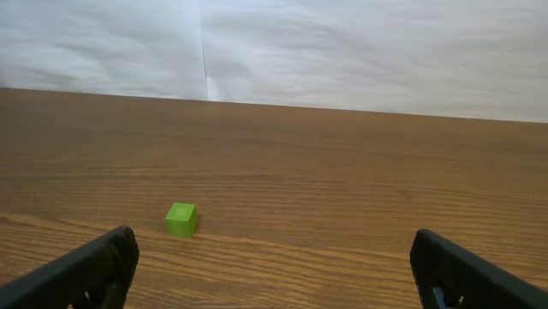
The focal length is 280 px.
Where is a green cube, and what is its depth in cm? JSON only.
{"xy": [181, 218], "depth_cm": 30.8}
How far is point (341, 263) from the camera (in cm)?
29.1
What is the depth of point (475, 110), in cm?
59.9
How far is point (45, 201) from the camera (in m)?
0.364
